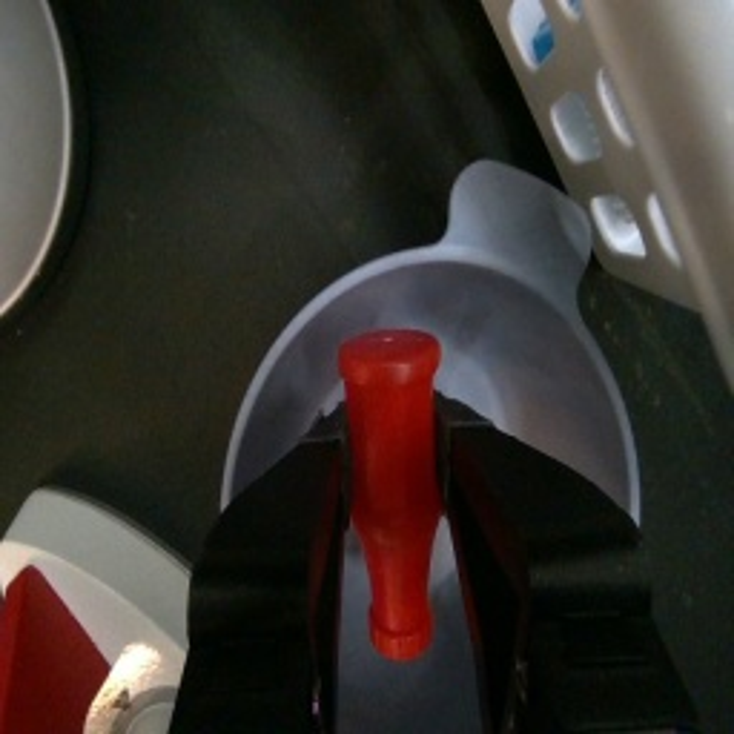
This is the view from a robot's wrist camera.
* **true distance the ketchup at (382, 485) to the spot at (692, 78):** 9 cm
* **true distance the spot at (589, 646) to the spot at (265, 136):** 15 cm
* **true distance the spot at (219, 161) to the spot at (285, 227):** 3 cm
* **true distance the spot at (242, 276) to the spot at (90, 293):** 6 cm
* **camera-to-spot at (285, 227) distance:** 17 cm
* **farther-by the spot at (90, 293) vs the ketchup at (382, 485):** 5 cm
